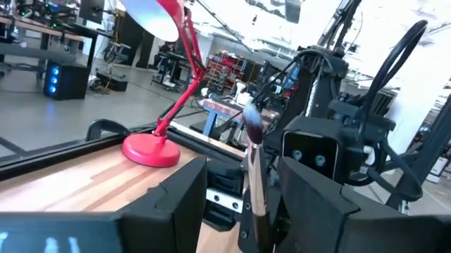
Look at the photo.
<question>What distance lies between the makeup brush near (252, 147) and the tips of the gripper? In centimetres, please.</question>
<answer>1.8 centimetres</answer>
